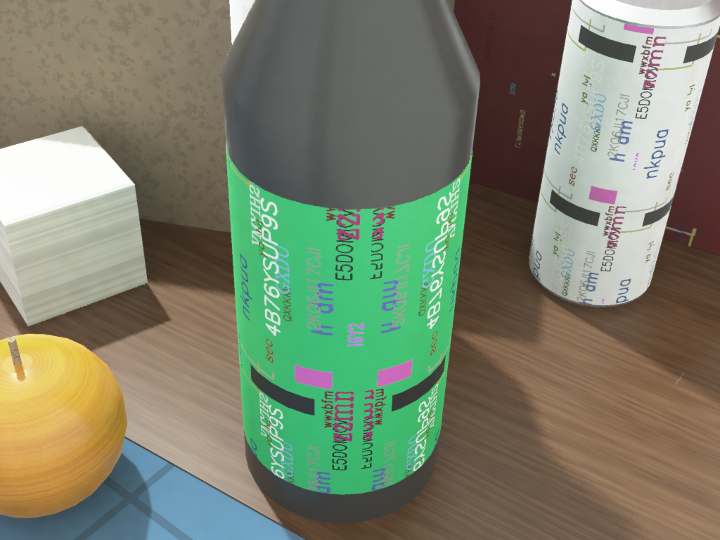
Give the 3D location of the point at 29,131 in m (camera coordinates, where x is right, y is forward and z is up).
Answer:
(-0.147, 0.451, 0.062)

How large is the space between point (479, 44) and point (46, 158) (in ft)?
0.639

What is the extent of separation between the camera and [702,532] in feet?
1.113

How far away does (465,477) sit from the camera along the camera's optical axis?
355mm

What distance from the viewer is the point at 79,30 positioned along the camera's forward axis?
1.357 ft

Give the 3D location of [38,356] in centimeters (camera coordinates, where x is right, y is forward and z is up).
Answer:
(-10.1, 31.8, -2.7)

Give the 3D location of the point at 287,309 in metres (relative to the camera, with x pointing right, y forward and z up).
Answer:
(-0.020, 0.284, -0.011)

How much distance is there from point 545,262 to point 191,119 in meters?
0.161

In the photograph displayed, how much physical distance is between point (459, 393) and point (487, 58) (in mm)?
160

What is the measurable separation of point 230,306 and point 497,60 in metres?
0.163

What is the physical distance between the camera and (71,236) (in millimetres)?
396

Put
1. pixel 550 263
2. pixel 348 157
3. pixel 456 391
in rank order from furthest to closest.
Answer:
pixel 550 263, pixel 456 391, pixel 348 157

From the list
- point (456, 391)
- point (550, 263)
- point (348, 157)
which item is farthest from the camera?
point (550, 263)

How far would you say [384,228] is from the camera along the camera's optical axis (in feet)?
0.864

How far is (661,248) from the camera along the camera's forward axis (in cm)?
46.2

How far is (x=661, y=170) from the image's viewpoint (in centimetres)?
38.4

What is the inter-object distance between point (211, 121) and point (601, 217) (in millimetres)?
166

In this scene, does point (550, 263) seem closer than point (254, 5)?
No

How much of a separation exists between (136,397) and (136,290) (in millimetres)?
64

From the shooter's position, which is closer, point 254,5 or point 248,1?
point 254,5

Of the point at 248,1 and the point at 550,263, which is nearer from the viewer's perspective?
the point at 248,1

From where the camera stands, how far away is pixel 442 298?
296 mm

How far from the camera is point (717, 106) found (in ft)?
1.378
